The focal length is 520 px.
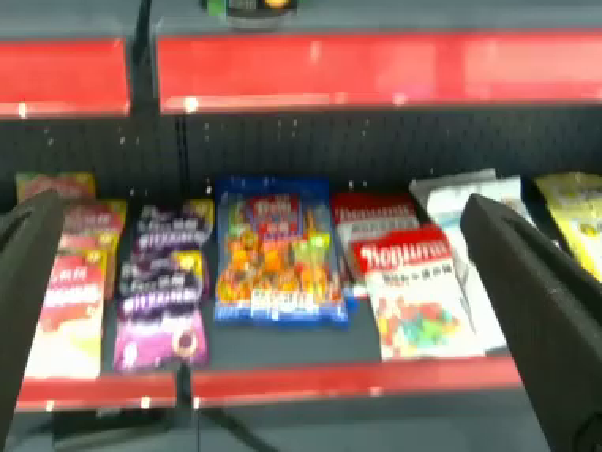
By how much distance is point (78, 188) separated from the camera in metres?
0.710

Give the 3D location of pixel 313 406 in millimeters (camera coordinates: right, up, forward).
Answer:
(19, -333, 959)

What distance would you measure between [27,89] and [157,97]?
0.248 feet

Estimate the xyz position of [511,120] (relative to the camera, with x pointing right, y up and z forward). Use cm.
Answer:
(28.5, 14.4, 76.7)

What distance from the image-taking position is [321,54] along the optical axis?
0.299 metres

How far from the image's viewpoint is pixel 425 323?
2.109 feet

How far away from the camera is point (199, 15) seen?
0.297 meters

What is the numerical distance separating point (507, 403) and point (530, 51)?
86.0cm

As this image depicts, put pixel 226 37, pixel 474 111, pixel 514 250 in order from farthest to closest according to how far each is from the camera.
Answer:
pixel 474 111 → pixel 226 37 → pixel 514 250

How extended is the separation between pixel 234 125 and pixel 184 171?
105 millimetres

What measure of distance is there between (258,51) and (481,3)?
141 millimetres

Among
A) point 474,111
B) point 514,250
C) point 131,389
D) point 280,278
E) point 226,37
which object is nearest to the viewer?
point 514,250

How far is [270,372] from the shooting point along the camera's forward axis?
1.937 ft

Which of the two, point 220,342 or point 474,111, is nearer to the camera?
point 220,342

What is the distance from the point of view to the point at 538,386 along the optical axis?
10.5 cm

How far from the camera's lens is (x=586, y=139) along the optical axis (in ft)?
2.696

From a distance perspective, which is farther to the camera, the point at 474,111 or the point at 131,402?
the point at 474,111

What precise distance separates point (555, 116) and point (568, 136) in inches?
2.05

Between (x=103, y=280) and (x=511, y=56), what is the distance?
485 millimetres

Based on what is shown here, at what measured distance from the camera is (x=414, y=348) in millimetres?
629

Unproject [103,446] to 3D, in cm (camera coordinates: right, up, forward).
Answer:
(-34.3, -38.4, 85.5)

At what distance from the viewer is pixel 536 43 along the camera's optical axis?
0.319 meters

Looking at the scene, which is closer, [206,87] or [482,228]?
[482,228]
